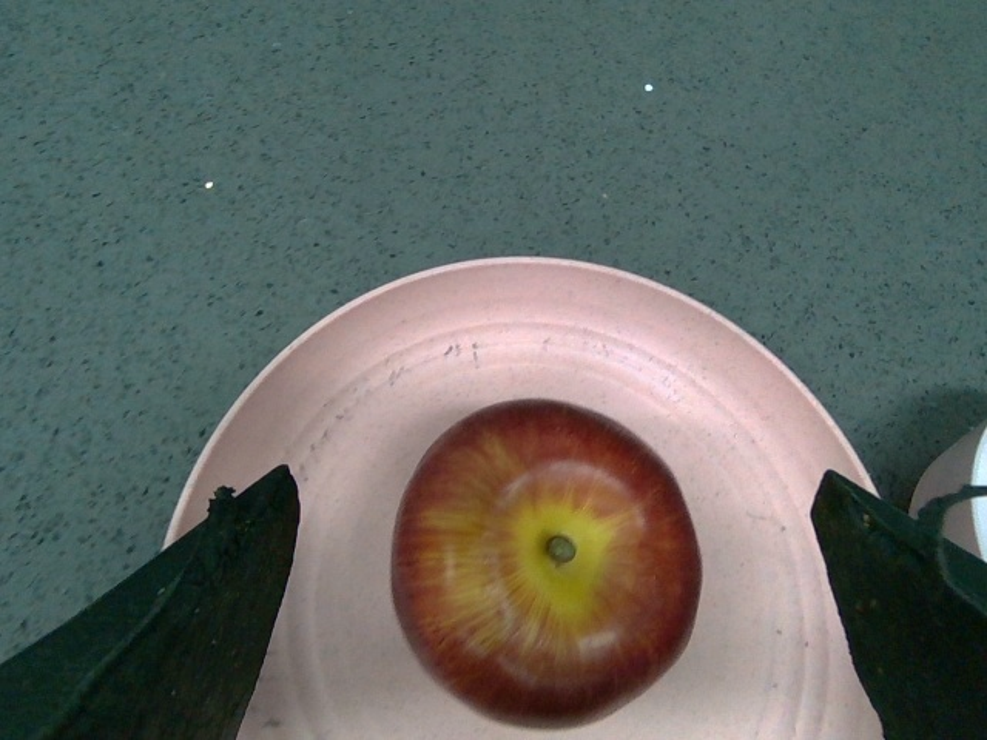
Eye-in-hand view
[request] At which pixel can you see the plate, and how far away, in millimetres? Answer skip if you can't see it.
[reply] (x=464, y=355), 223 mm
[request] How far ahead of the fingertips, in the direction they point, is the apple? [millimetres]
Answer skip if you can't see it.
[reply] 16 mm
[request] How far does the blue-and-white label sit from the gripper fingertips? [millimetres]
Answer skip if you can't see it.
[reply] skip
